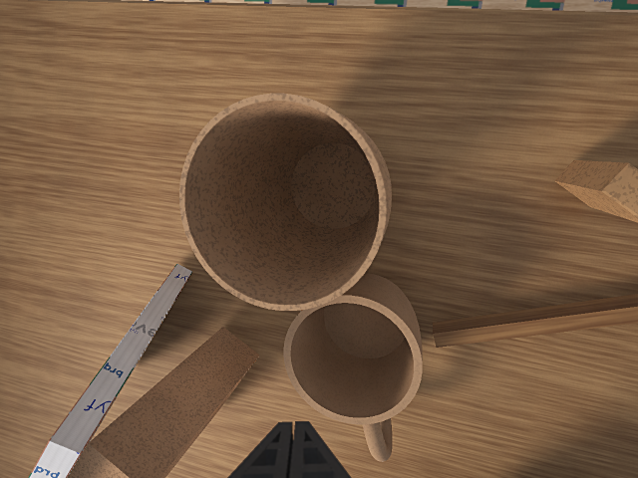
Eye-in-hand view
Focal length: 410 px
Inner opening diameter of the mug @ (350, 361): 64 millimeters
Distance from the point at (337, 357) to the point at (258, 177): 125 millimeters
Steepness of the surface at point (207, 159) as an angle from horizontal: 89°
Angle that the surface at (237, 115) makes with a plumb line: 1°
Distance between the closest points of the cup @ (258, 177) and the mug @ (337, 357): 11 millimeters
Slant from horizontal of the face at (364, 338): 0°
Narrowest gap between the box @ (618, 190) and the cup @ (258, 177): 83 millimeters
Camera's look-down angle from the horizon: 71°
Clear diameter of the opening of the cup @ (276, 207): 79 millimeters
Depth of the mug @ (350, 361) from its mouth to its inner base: 56 millimeters
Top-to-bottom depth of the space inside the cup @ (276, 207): 100 millimeters
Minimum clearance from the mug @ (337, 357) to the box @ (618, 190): 100 millimeters
